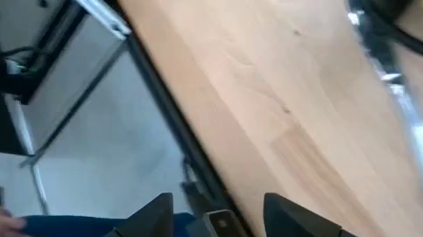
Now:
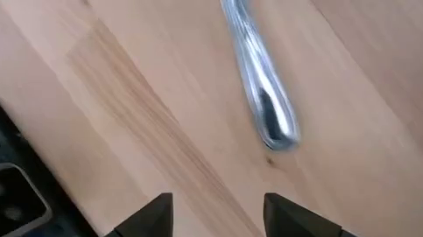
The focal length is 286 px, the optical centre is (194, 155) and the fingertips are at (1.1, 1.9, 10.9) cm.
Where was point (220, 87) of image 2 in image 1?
[392, 169]
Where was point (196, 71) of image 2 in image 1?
[371, 156]
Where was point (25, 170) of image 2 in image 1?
[235, 214]
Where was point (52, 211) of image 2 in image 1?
out of view
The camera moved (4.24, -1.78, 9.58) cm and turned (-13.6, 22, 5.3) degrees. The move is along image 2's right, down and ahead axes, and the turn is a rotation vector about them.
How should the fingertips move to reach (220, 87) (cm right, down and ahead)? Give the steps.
Match in image 1: (392, 169)
Lens distortion: small
Without the rotation = (392, 169) rotated by (13.6, -22, -5.3) degrees = (258, 92)
Shift in x = 258 - 220 = 38 px
Pixels from centre = 258 - 194 = 64 px
Depth = (focal length × move right - pixels from centre × move ahead) / shift = (286 × 4.24 - 64 × 9.58) / 38 = (1212.64 - 613.12) / 38 = 599.52 / 38 = 15.8 cm
Right of the camera = (x - centre x) × depth / focal length = (220 - 194) × 15.8 / 286 = 1.4 cm
Down from the camera = (y - centre y) × depth / focal length = (87 - 155) × 15.8 / 286 = -3.8 cm
Offset = (right, down, depth) - fingertips = (1.4, -3.8, 15.8) - (1.1, 1.9, 10.9) = (0.3, -5.7, 4.9) cm
Between the fingers? no
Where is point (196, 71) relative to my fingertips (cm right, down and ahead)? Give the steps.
Match in image 1: (371, 156)
Lens distortion: small
Without the rotation = (371, 156) rotated by (13.6, -22, -5.3) degrees = (242, 81)
Shift in x = 242 - 196 = 46 px
Pixels from centre = 242 - 194 = 48 px
Depth = (focal length × move right - pixels from centre × move ahead) / shift = (286 × 4.24 - 48 × 9.58) / 46 = (1212.64 - 459.84) / 46 = 752.8 / 46 = 16.4 cm
Right of the camera = (x - centre x) × depth / focal length = (196 - 194) × 16.4 / 286 = 0.1 cm
Down from the camera = (y - centre y) × depth / focal length = (71 - 155) × 16.4 / 286 = -4.8 cm
Offset = (right, down, depth) - fingertips = (0.1, -4.8, 16.4) - (1.1, 1.9, 10.9) = (-1.0, -6.7, 5.5) cm
Between the fingers? no
